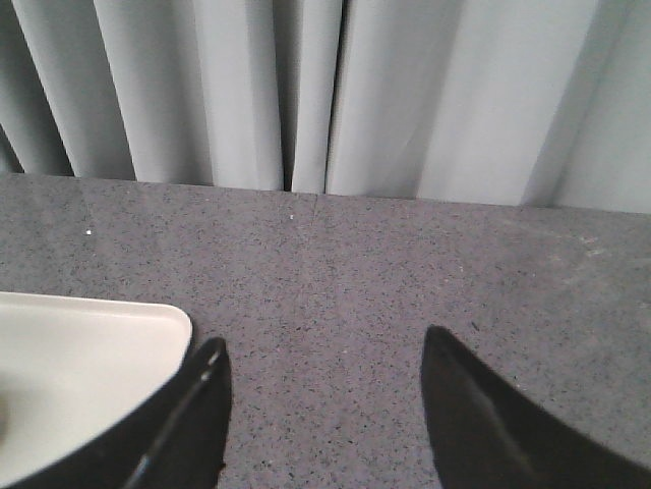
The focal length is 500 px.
Out of the point at (x=387, y=459) and the table at (x=408, y=264), the one further from the camera is the table at (x=408, y=264).
The point at (x=83, y=469) has a depth from the camera of 6.6 cm.
Looking through the camera, the point at (x=362, y=189) is about 61.8 cm away.
Of the two, the point at (x=409, y=390) and the point at (x=560, y=104), the one nearest the camera is the point at (x=409, y=390).
